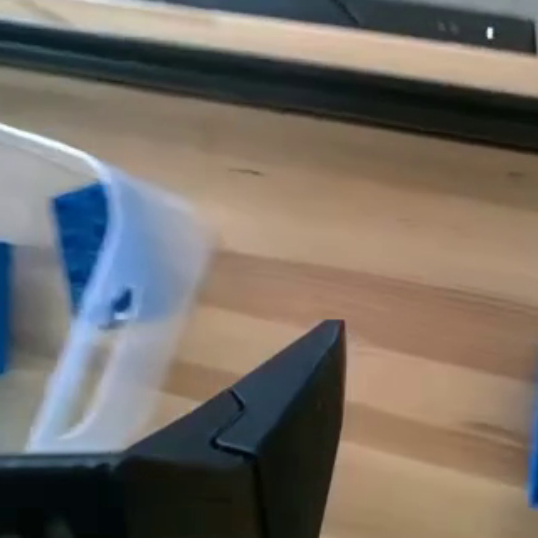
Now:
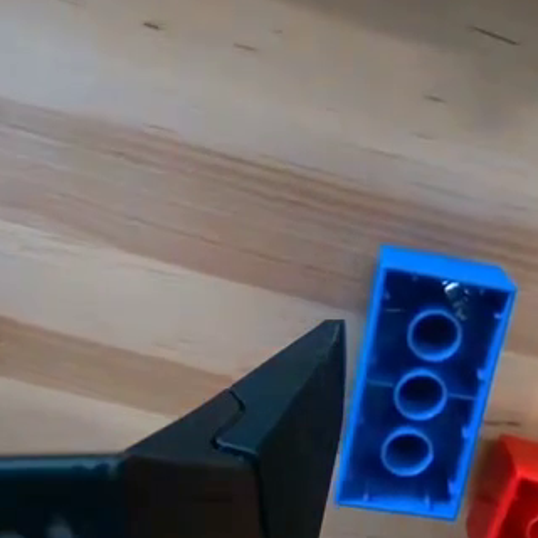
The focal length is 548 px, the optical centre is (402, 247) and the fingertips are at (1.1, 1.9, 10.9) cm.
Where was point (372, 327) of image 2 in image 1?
out of view
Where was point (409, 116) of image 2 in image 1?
out of view
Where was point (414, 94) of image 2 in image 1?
out of view
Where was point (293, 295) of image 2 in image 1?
[491, 372]
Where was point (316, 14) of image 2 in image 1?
[494, 206]
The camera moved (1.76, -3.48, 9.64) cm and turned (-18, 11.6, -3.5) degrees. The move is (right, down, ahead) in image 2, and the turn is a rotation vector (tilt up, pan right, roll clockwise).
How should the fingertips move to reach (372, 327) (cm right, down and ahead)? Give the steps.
Match in image 1: out of view, so can't triangulate
Estimated depth ≈ 12.5 cm
Right of the camera = (x - centre x) * depth / focal length = (372 - 402) * 12.5 / 548 = -0.7 cm
Down from the camera = (y - centre y) * depth / focal length = (327 - 247) * 12.5 / 548 = 1.8 cm
From the fingertips = (right, down, depth) - fingertips = (-0.7, 1.8, 12.5) - (1.1, 1.9, 10.9) = (-1.8, -0.1, 1.6) cm
Would the fingertips close on that exact spot? maybe
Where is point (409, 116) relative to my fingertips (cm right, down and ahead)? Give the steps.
Match in image 1: out of view, so can't triangulate
Estimated depth ≈ 14.4 cm
Right of the camera = (x - centre x) * depth / focal length = (409 - 402) * 14.4 / 548 = 0.2 cm
Down from the camera = (y - centre y) * depth / focal length = (116 - 247) * 14.4 / 548 = -3.4 cm
From the fingertips = (right, down, depth) - fingertips = (0.2, -3.4, 14.4) - (1.1, 1.9, 10.9) = (-0.9, -5.3, 3.5) cm
Would the fingertips close on that exact spot? no
